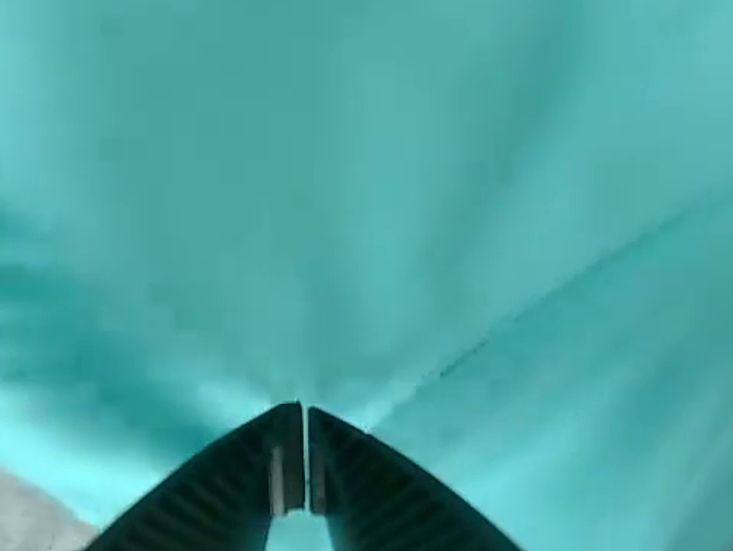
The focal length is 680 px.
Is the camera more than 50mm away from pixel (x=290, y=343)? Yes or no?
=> yes
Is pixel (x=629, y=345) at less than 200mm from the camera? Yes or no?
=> yes
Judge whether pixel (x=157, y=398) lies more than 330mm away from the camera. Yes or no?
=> no
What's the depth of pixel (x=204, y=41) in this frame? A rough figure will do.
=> approx. 120mm
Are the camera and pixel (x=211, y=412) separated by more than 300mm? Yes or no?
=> no
